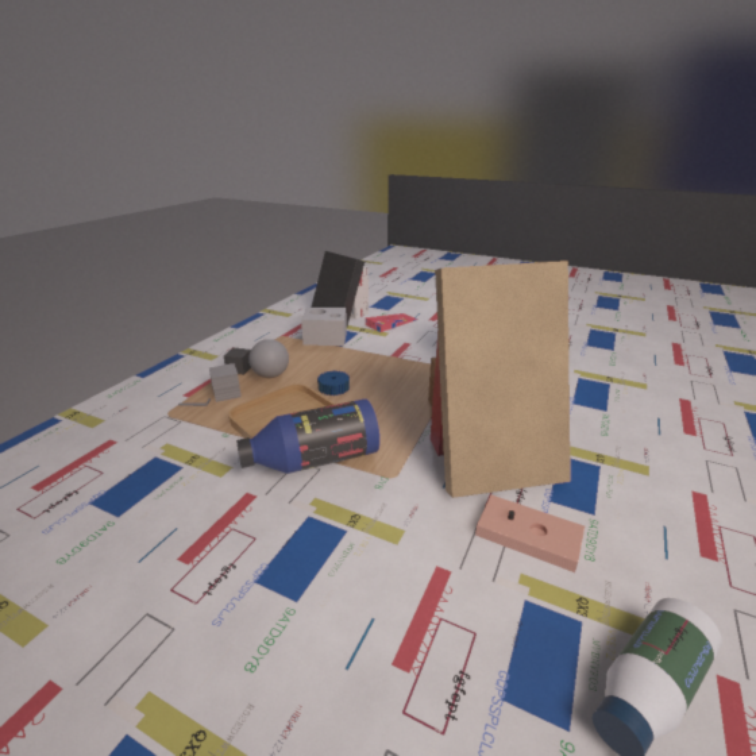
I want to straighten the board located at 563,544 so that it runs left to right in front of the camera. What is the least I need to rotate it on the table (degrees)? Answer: 28
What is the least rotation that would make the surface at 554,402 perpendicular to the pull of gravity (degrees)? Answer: 69
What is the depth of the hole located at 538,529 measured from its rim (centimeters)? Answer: 0.6
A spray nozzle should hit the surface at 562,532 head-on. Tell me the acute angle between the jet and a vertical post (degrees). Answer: 0
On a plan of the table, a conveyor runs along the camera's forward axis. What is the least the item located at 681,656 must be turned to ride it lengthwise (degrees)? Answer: 49
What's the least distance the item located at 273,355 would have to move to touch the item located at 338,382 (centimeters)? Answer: 5.2
